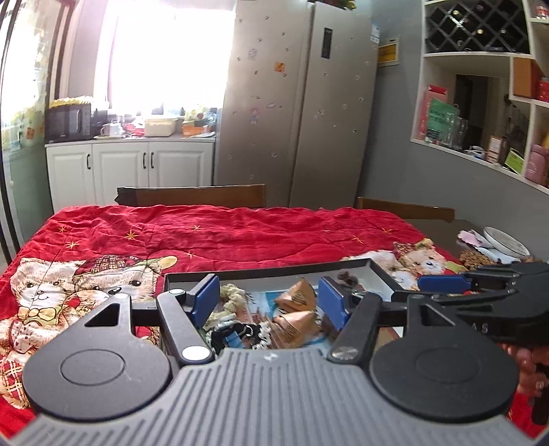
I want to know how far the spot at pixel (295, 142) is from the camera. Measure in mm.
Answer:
1413 millimetres.
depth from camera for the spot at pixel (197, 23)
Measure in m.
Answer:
1.606 metres.
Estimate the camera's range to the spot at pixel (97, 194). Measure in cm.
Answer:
155.2 centimetres.
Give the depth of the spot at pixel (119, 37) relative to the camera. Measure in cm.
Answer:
149.0 centimetres.
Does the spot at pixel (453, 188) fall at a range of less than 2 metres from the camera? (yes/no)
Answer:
Yes.
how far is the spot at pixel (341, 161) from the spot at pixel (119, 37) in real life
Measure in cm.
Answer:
211.3 centimetres.
